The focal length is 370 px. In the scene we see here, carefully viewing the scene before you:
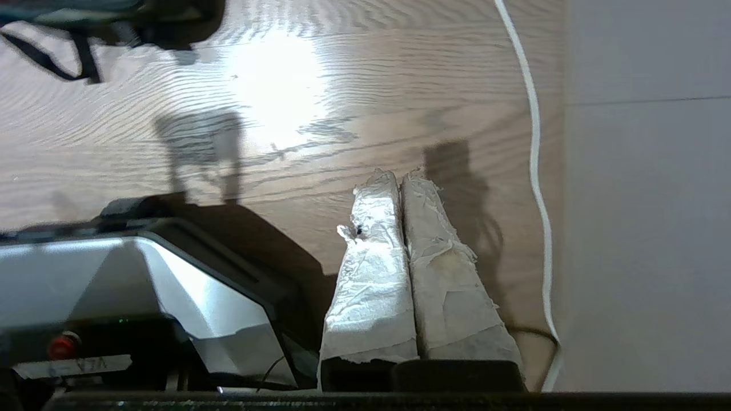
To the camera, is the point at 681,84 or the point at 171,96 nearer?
the point at 681,84

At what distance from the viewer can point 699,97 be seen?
15.55 inches

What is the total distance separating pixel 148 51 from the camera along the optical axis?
592 millimetres

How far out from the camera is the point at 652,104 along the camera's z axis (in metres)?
0.457

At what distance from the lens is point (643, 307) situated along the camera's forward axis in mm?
514

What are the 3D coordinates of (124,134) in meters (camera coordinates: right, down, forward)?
(-0.413, -0.126, 0.618)

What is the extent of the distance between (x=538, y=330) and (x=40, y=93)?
3.281ft

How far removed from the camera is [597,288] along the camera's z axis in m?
0.620

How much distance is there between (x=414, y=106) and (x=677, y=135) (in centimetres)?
35.8

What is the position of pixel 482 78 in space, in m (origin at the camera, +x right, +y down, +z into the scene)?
(0.194, -0.222, 0.627)

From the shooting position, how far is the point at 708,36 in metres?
0.378

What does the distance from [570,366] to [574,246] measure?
0.264 m

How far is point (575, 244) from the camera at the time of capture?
66.6 centimetres

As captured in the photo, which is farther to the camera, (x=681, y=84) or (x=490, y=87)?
(x=490, y=87)

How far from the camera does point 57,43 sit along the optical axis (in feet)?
1.913

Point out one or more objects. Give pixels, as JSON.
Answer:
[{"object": "white cable", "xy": [534, 143]}]

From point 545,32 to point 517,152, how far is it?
20.3 centimetres
